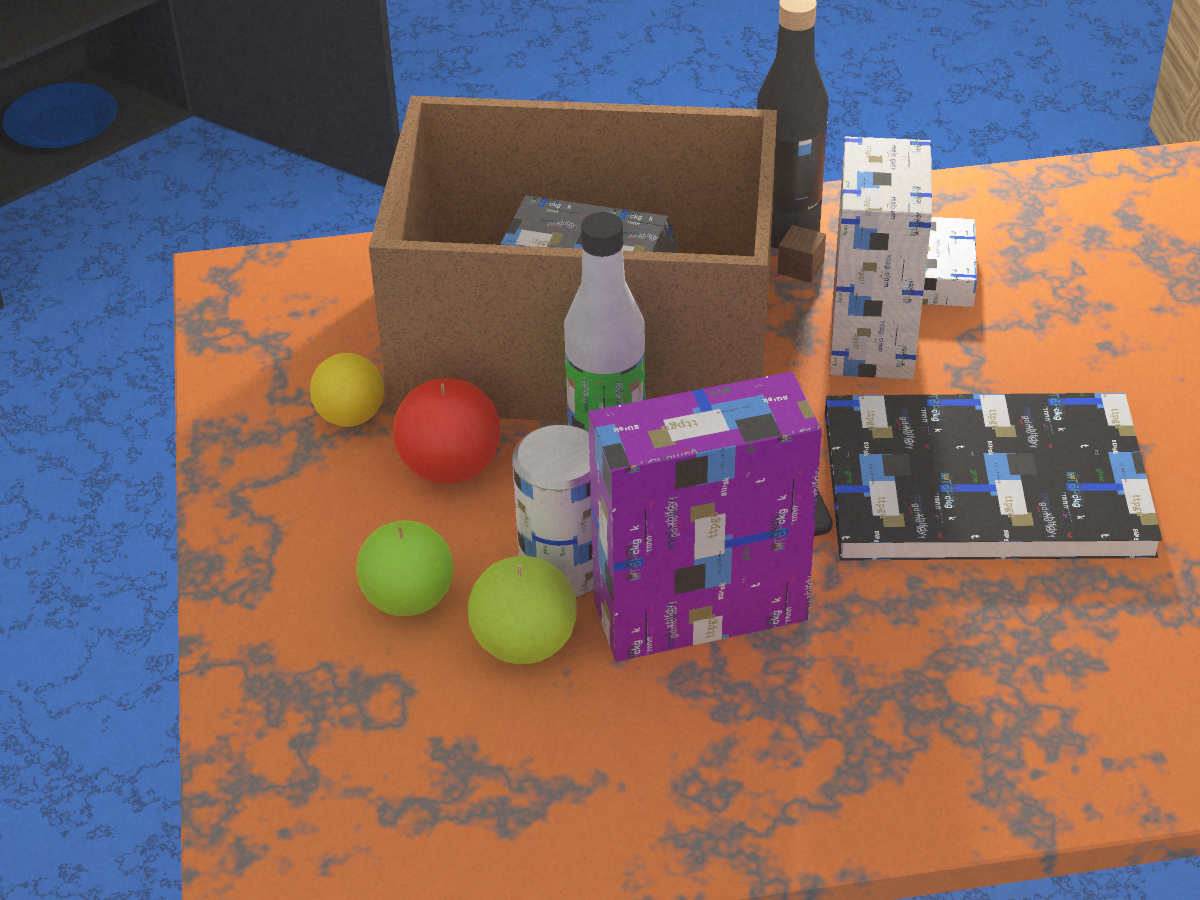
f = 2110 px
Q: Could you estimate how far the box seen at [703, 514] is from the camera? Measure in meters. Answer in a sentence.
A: The box seen at [703, 514] appears at a camera distance of 1.43 m.
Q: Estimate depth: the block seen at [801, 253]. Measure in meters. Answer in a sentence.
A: Seen from the camera, the block seen at [801, 253] lies at a depth of 1.80 m.
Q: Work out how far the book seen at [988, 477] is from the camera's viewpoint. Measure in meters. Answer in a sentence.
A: The book seen at [988, 477] appears at a camera distance of 1.61 m.
